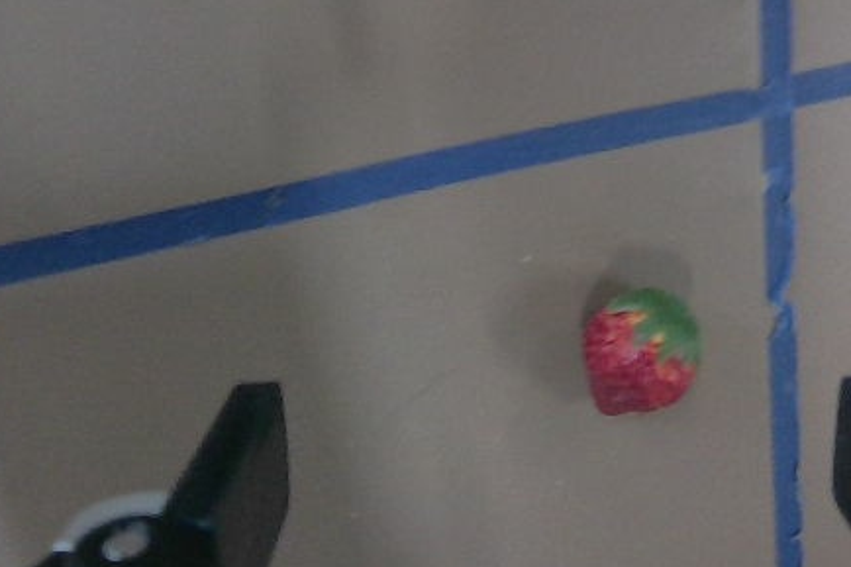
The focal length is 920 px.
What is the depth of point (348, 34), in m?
0.223
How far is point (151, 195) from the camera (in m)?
0.222
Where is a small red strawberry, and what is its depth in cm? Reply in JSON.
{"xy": [644, 348], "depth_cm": 23.8}
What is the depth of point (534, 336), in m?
0.257
